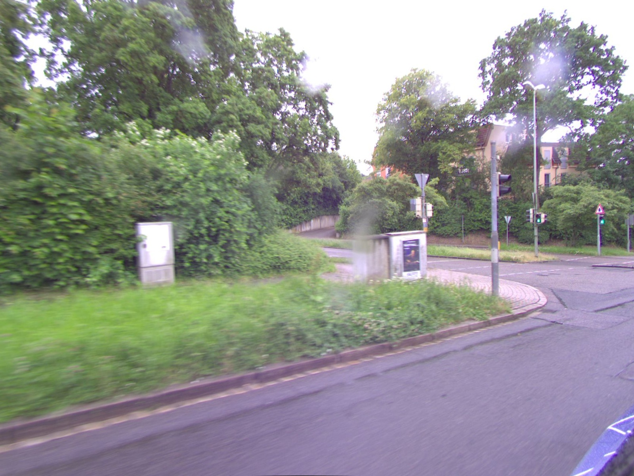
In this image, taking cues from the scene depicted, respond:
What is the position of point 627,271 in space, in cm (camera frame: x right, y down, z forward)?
(1357, 140, 1764)

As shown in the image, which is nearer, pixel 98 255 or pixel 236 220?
pixel 98 255

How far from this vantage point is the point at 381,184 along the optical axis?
31.2 m

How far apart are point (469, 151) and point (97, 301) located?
48.0 metres

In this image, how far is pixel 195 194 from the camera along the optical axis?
9769mm

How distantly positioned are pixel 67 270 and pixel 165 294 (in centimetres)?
367

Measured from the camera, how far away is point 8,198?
23.6 ft

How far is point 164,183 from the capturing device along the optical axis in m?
9.48

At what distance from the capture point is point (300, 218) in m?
49.3

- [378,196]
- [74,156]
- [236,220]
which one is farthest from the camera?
[378,196]

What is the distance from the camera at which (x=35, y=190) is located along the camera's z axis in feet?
24.3

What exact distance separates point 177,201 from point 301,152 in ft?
50.7

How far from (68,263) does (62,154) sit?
87.9 inches

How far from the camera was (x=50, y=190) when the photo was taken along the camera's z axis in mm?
7378

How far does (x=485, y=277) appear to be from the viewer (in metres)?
14.5

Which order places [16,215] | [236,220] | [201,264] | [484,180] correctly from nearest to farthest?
[16,215] < [201,264] < [236,220] < [484,180]

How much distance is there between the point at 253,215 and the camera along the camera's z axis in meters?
12.2

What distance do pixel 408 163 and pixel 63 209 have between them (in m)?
42.0

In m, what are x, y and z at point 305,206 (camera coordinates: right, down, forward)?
(-1.46, -3.90, 50.35)

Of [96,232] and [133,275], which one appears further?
[133,275]

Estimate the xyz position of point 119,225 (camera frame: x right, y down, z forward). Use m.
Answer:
(-4.29, -0.25, 8.43)

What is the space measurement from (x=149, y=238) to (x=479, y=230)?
132ft

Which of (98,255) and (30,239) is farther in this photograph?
(98,255)
